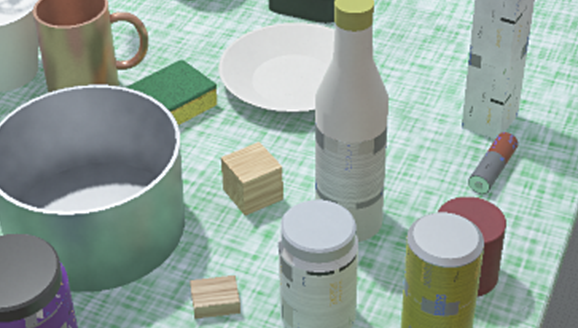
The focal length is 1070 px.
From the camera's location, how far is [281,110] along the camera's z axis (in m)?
1.06

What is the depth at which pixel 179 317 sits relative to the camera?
89.4 cm

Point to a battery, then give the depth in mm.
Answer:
(492, 163), 1003 mm

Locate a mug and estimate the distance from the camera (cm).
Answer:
(85, 42), 105.0 cm

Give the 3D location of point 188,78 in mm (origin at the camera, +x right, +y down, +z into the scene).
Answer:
(-103, -87, 1093)

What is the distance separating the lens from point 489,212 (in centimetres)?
89.3

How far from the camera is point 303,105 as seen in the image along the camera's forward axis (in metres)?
1.09

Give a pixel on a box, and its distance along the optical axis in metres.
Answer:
(500, 34), 0.981 metres

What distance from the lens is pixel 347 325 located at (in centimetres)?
87.1

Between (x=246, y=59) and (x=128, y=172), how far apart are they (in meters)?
0.20

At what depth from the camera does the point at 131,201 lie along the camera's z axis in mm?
864

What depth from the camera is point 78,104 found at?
38.78 inches

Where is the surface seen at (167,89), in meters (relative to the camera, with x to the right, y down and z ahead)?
(-0.122, -0.075, 1.079)

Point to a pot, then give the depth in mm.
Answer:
(59, 174), 1022 mm

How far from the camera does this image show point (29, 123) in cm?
96.8
